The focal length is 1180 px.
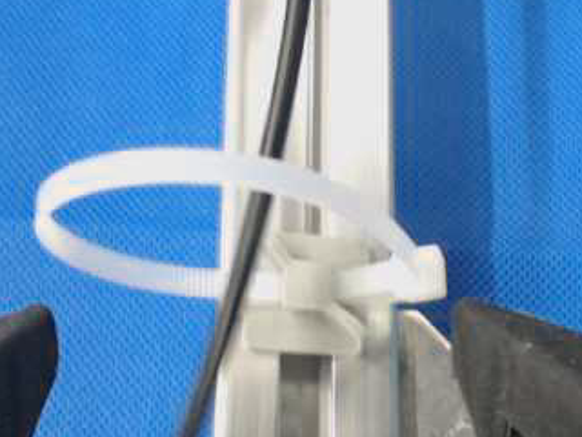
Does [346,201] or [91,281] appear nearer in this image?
[346,201]

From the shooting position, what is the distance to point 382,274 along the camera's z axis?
0.185m

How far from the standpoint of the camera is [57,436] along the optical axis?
21.0cm

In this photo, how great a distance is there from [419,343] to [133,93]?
0.276 ft

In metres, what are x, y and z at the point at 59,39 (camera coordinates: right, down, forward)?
(-0.048, -0.037, 0.246)

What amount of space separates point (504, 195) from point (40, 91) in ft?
0.312

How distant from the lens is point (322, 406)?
0.610ft

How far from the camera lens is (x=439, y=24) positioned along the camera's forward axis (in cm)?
24.9

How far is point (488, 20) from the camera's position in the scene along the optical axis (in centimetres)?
25.0

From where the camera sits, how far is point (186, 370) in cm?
21.6

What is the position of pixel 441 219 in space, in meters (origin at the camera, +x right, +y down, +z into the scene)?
(0.029, 0.000, 0.230)

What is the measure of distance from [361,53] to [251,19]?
0.070ft

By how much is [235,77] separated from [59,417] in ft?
0.226

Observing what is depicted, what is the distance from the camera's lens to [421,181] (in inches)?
9.20

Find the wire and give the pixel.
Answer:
(268, 141)

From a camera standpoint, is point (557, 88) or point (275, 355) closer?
point (275, 355)

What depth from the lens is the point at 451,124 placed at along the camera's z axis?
0.239m

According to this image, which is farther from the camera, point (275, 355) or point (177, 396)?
point (177, 396)
